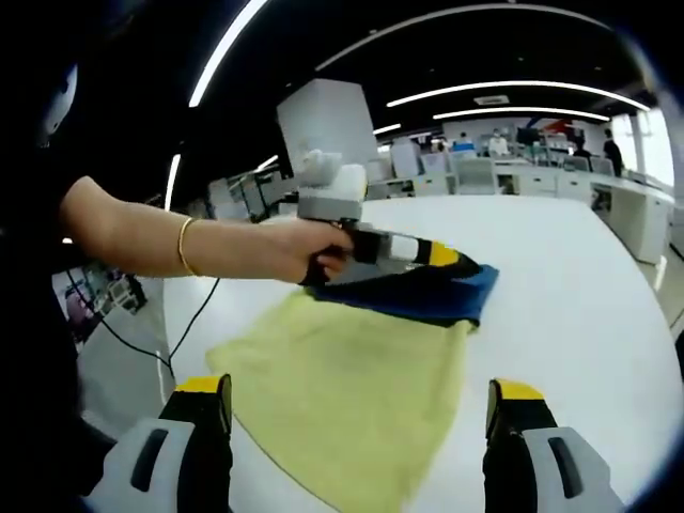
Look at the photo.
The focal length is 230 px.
est. distance the shirt at (353, 374) to pixel (491, 121) = 606.4cm
the shirt at (353, 374) or pixel (329, 419) in front = Pixel (329, 419)
farther one between pixel (441, 369) and pixel (280, 305) = Pixel (280, 305)
lens-to-pixel (491, 121) distance = 372.1cm
